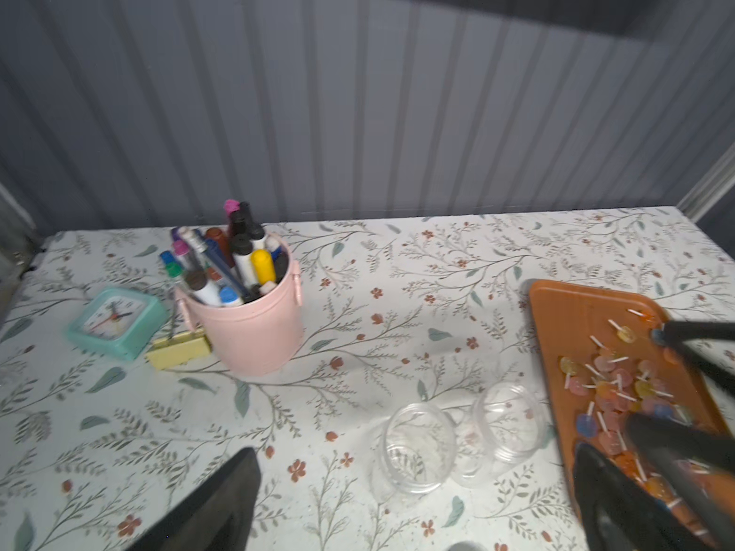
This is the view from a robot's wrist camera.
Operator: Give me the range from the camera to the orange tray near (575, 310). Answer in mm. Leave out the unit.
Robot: 471
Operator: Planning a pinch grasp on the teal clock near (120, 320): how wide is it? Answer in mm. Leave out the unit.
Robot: 70
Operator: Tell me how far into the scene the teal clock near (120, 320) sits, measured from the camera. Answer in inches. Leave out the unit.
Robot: 12.7
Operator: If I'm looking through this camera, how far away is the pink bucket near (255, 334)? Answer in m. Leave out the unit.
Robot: 0.291
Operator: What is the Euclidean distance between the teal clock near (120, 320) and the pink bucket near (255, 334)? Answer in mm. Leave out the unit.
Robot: 158
